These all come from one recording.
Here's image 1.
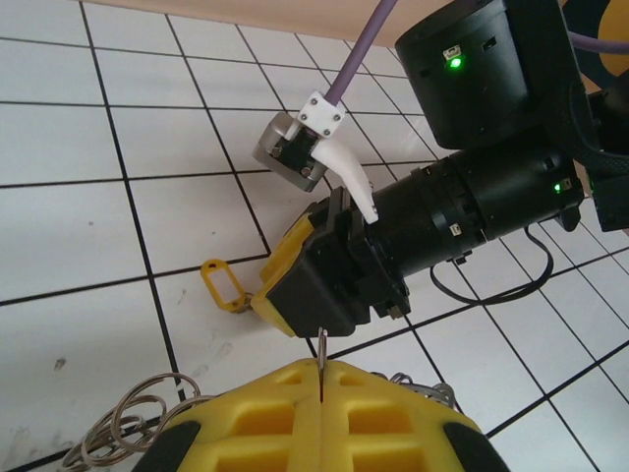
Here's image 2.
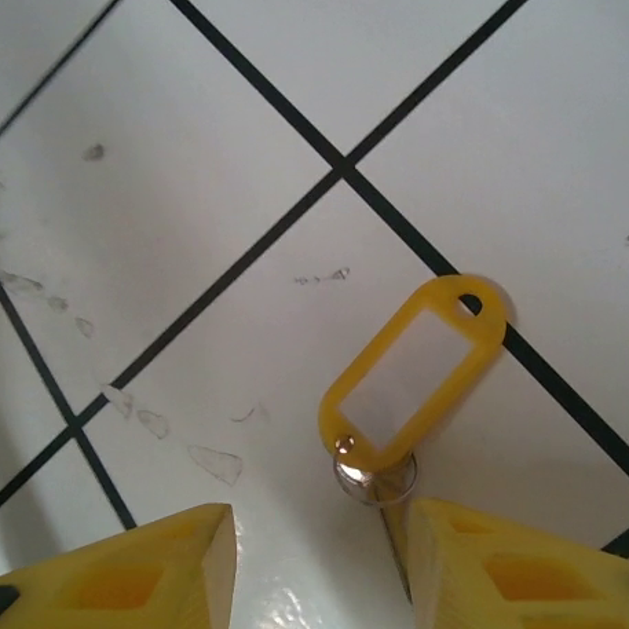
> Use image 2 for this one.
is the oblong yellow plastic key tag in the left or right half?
right
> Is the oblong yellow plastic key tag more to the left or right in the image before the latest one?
left
